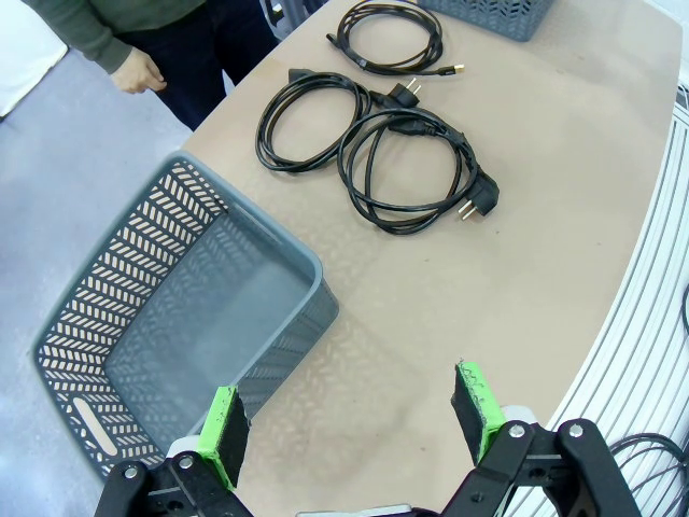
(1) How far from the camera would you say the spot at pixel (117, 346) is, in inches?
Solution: I'd estimate 18.1in.
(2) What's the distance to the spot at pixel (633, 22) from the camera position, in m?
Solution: Close to 0.462m.
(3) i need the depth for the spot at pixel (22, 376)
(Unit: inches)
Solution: The depth is 53.4in.
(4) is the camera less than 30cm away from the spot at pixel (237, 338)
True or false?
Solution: false
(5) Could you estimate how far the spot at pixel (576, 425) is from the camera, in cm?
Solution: It's about 8.5cm away.
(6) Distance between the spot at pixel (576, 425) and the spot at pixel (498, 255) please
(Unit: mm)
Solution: roughly 340mm
